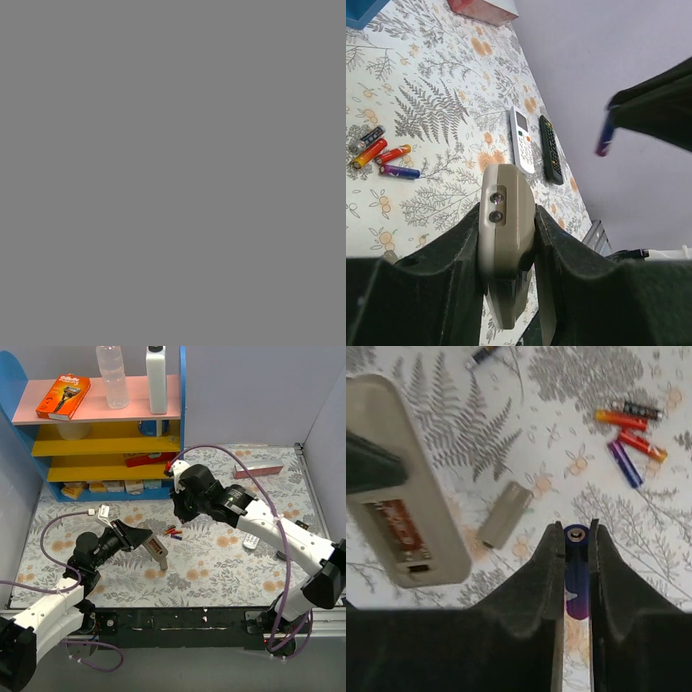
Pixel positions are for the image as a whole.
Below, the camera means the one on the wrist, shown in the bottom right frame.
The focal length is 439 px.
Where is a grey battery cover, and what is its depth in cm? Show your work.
Pixel: (503, 515)
Edge pixels: (485, 545), (522, 486)
Apparent size = √((522 − 485)² + (545 − 486)²) = 70 px
Physical size ≈ 5.8 cm
Distance from the camera = focal length × physical size / apparent size = 439 × 5.8 / 70 = 36.4 cm
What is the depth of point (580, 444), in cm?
36.9
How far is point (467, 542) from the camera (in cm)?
38.0
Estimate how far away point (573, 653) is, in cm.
37.5
